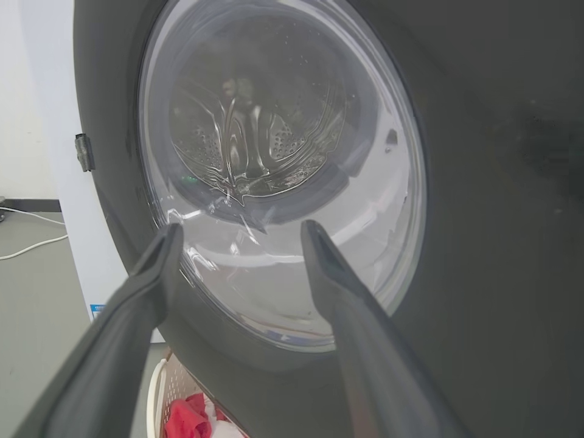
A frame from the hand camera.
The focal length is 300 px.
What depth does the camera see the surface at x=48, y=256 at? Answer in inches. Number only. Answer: 30.9
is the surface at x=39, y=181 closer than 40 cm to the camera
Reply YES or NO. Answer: NO
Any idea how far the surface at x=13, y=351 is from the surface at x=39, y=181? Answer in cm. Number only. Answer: 60.9
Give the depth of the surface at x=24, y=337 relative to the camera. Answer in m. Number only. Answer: 0.567
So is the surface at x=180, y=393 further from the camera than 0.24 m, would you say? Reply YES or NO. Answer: YES
